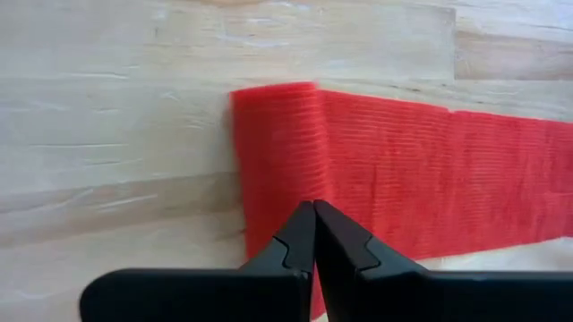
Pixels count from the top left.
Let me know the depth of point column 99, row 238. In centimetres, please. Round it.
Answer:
Looks like 13 cm.
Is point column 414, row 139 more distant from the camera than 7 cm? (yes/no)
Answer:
yes
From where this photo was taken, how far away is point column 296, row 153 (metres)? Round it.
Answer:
The camera is 0.13 m from point column 296, row 153.
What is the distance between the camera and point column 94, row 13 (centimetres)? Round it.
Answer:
12 cm from the camera.
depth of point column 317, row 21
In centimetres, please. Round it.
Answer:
That's 15 cm.
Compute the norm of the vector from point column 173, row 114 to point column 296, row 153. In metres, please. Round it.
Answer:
0.06 m or so.
